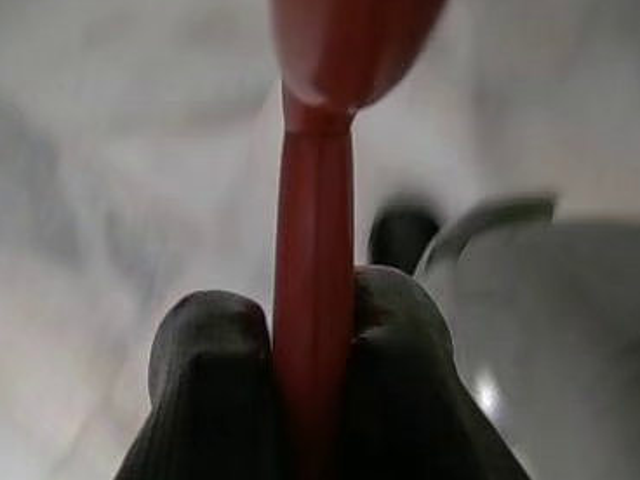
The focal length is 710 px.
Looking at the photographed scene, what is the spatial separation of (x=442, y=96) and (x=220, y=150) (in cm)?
18.7

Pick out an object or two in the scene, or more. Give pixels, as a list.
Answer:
- red hanger [320, 207]

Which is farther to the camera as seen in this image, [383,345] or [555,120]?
[555,120]

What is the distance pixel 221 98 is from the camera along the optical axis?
590 millimetres

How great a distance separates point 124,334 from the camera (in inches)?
24.35

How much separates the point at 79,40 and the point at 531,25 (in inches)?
14.51

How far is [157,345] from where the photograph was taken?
0.281 feet

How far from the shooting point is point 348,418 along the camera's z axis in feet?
0.226

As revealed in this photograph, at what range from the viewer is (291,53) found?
68 mm

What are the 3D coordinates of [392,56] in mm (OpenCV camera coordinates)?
(7, -17, 69)

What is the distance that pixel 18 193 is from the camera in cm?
60.4

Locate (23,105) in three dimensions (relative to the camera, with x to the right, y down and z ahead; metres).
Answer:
(-0.259, -0.118, 0.594)

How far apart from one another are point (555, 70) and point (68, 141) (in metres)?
0.406

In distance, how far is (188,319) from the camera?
0.274ft

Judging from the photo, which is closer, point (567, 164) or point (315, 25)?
point (315, 25)

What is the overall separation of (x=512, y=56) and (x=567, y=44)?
43 mm

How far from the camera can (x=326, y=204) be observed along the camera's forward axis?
74mm
